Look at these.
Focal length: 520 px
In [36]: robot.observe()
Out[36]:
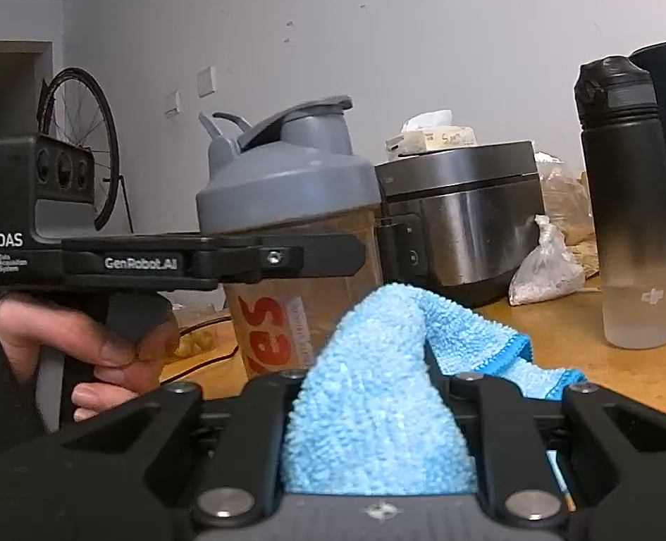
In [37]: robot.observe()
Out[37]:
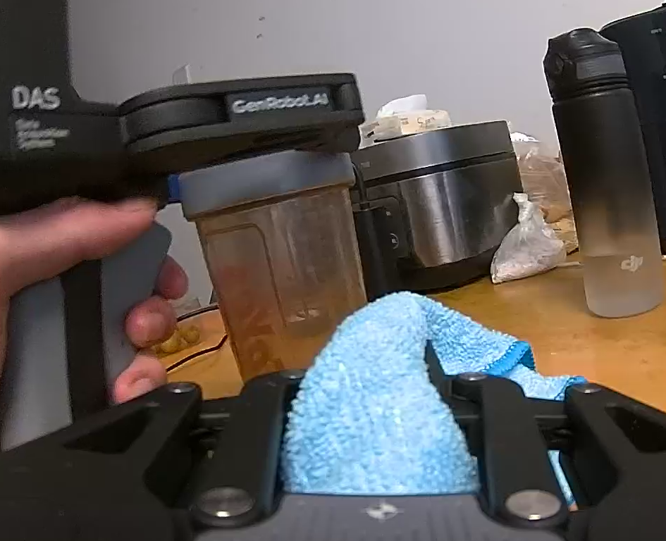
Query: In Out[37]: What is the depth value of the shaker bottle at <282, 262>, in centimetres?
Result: From where the picture was taken, the shaker bottle at <282, 262> is about 25 cm away.
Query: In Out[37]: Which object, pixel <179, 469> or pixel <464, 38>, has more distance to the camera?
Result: Depth comparison of pixel <179, 469> and pixel <464, 38>: the farther is pixel <464, 38>.
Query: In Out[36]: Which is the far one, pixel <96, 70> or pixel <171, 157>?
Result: Depth comparison of pixel <96, 70> and pixel <171, 157>: the farther is pixel <96, 70>.
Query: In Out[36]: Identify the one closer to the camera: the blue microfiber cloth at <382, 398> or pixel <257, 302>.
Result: Of pixel <257, 302> and the blue microfiber cloth at <382, 398>, the one nearer the lens is the blue microfiber cloth at <382, 398>.
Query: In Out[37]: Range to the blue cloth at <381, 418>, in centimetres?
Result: The blue cloth at <381, 418> has a depth from the camera of 8 cm.
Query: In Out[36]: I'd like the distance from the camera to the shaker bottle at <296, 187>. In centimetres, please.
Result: The shaker bottle at <296, 187> is at a depth of 24 cm.
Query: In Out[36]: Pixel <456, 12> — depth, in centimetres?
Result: The depth at pixel <456, 12> is 108 cm.
